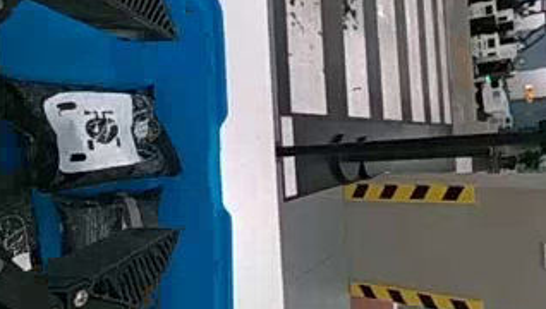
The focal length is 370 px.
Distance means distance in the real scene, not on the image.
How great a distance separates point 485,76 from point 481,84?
20.0 cm

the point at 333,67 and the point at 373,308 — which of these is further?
the point at 373,308

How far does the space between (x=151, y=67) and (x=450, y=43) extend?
6.643m

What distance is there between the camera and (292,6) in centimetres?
199.2

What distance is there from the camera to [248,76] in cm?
48.5

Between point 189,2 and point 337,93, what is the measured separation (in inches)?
84.89

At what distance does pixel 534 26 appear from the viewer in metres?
6.299

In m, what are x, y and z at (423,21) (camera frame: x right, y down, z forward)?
(1.893, -1.681, 4.450)

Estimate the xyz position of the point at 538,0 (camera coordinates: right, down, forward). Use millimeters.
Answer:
(4828, -2800, 6177)

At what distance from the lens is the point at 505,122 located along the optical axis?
657.8cm

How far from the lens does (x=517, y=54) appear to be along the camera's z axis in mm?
6519

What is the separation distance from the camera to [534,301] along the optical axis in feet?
5.931

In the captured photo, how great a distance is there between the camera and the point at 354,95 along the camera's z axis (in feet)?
8.647

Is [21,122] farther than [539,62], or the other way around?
[539,62]

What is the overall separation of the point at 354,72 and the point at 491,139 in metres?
1.533

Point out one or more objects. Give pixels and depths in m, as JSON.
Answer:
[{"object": "white label", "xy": [97, 133], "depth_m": 0.275}, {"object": "black packet", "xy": [158, 157], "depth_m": 0.322}]

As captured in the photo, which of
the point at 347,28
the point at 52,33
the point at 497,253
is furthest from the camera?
the point at 347,28

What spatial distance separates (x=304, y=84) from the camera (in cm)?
207.8
